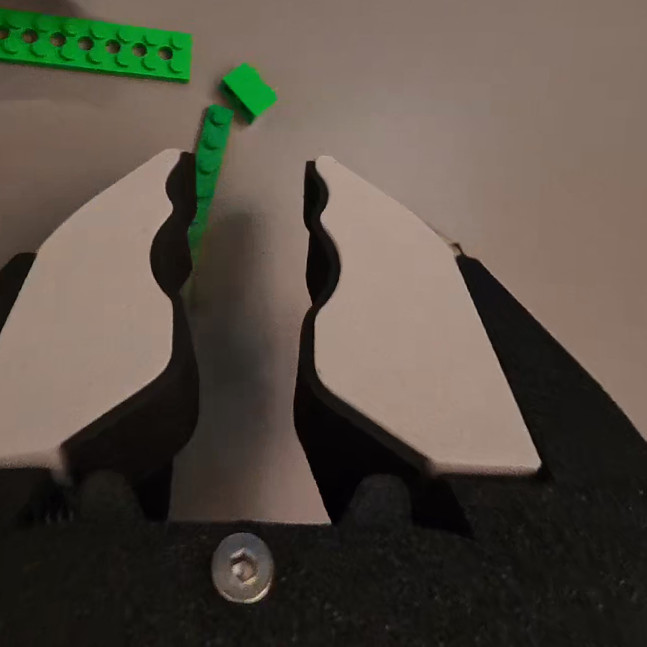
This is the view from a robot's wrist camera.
Operator: At what distance from the camera does the small green brick located at (249, 92) appear? In centimetres, please. Just the number.
Robot: 15.1
Operator: Straight-line distance, the small green brick located at (249, 92) to the narrow darker green plate located at (213, 150)? In centimetres, please. Just the number.
Robot: 2.2
Operator: The spot at pixel (109, 373) from the spot at pixel (645, 80), distance? In centimetres, please. Just the number.
Robot: 24.0
